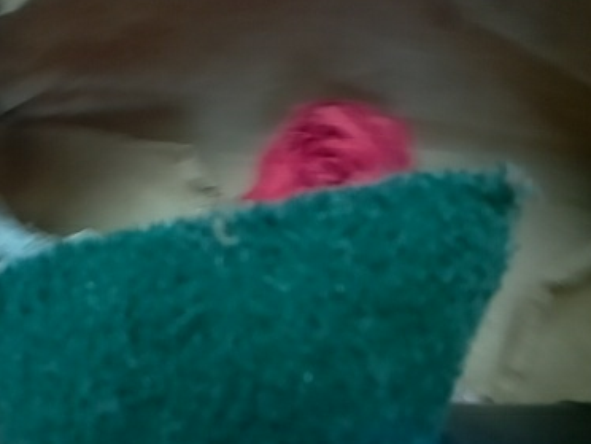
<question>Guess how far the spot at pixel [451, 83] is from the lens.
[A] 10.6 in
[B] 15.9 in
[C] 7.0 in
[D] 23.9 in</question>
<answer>C</answer>
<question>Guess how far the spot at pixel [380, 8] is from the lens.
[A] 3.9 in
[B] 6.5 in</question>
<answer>B</answer>
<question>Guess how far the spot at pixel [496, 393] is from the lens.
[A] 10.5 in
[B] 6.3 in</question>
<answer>B</answer>
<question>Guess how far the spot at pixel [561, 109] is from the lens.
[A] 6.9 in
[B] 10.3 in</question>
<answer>A</answer>
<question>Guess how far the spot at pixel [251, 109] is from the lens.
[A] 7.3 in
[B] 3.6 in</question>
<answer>A</answer>
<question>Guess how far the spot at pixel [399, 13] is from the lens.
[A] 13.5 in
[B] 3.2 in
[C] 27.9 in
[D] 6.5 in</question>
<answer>D</answer>
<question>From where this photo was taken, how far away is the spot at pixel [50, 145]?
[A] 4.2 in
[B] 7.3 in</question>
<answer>B</answer>
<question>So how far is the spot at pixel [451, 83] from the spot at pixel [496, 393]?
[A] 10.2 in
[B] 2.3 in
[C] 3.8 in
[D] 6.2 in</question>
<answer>C</answer>
